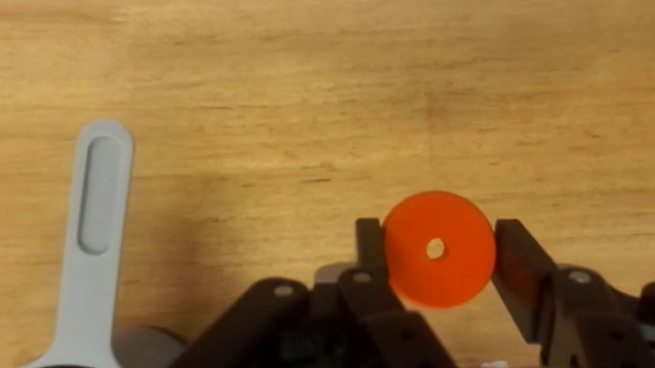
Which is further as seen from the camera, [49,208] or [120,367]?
[49,208]

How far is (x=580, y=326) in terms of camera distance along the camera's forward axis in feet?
0.319

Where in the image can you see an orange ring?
(448, 277)

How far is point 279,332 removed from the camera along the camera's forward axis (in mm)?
106

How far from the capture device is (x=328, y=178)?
0.778ft

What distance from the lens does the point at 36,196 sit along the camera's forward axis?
23.9 cm

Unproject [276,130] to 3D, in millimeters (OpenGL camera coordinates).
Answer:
(-23, 24, -235)

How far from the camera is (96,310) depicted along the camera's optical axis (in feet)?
0.602

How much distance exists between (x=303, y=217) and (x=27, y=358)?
145mm

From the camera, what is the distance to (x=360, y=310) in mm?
111

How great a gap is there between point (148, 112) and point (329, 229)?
95 millimetres

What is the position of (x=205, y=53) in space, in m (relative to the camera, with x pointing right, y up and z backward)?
(-0.053, 0.057, -0.232)

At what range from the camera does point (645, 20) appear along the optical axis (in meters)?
0.229

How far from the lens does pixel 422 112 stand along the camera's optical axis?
9.20 inches

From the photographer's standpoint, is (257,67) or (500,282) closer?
(500,282)

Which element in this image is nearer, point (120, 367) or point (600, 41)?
point (120, 367)

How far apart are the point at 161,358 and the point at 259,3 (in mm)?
154

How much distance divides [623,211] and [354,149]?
0.416ft
